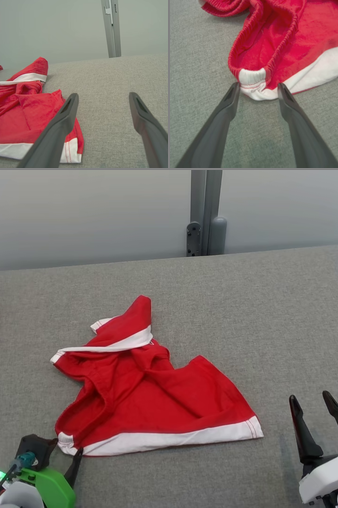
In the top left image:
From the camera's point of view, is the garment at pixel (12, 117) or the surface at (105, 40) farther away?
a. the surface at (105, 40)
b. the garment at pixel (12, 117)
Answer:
a
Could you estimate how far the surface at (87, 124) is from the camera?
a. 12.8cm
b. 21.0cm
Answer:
b
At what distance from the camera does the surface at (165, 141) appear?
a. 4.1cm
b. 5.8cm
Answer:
b
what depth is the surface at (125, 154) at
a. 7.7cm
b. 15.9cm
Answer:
b
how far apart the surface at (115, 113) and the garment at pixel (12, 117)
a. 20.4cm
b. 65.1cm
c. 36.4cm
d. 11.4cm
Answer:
a
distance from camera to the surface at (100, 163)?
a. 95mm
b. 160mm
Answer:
b
